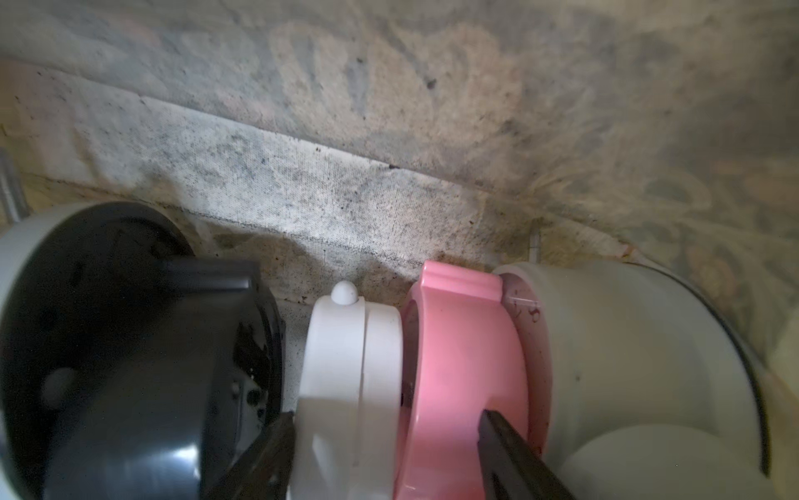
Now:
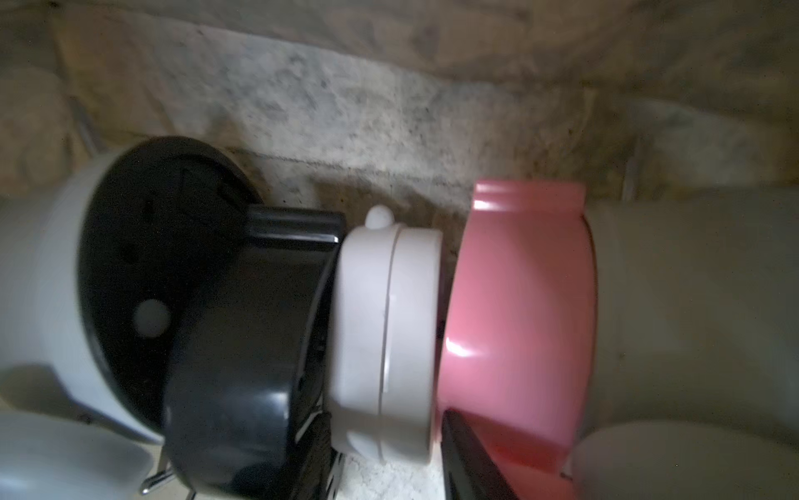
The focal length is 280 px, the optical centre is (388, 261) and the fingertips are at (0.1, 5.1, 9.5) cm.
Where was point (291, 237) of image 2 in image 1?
[211, 287]
